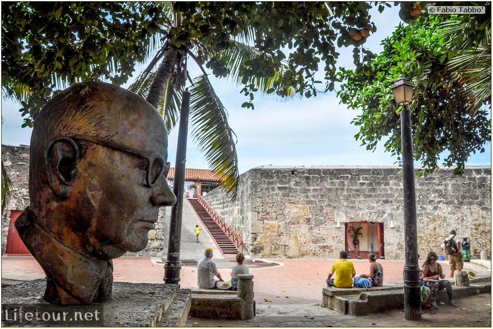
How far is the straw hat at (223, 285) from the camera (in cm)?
659.8
